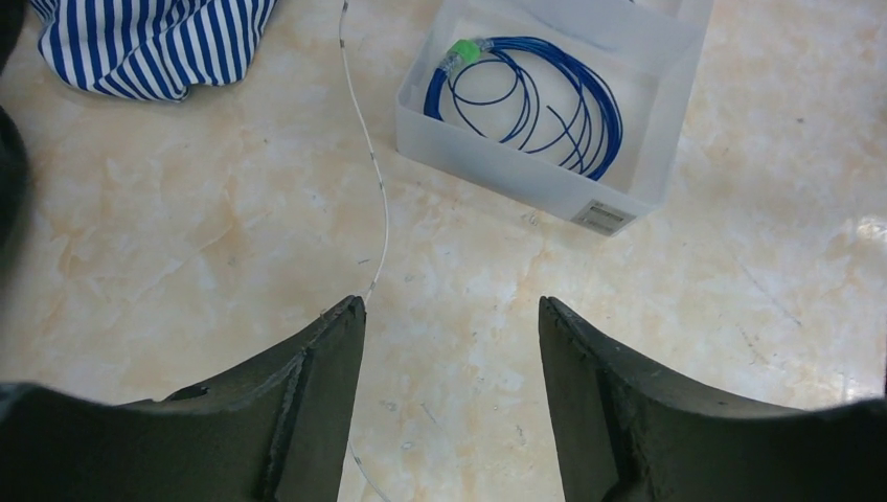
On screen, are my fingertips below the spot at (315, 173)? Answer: yes
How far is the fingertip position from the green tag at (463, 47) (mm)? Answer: 244 millimetres
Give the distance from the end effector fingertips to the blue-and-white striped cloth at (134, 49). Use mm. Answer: 296 millimetres
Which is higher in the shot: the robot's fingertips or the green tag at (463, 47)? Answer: the green tag at (463, 47)
